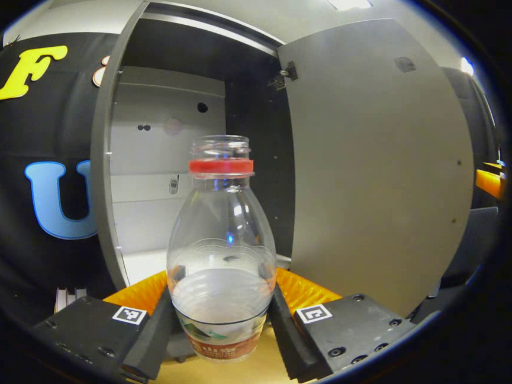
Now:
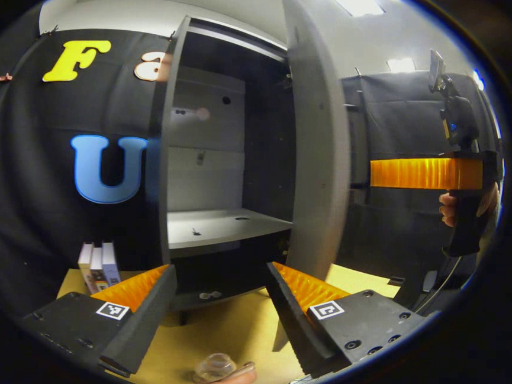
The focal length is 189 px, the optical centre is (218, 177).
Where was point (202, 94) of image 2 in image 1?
[171, 102]
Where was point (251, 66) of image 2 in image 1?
[232, 63]
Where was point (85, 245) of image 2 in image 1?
[59, 291]
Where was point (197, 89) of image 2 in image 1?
[165, 96]
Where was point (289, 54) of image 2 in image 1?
[278, 44]
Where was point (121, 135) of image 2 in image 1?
[79, 159]
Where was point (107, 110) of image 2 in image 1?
[61, 130]
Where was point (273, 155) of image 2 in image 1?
[265, 177]
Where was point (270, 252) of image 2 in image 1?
hidden
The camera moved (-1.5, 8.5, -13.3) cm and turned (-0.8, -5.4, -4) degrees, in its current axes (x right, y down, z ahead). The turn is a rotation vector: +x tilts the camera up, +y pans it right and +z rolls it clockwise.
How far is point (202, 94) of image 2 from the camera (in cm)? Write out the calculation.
In image 1: (171, 102)
Lens distortion: too large to triangulate
Depth ≈ 65.4 cm
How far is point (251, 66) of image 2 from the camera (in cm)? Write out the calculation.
In image 1: (232, 63)
Lens distortion: too large to triangulate
Depth ≈ 55.9 cm
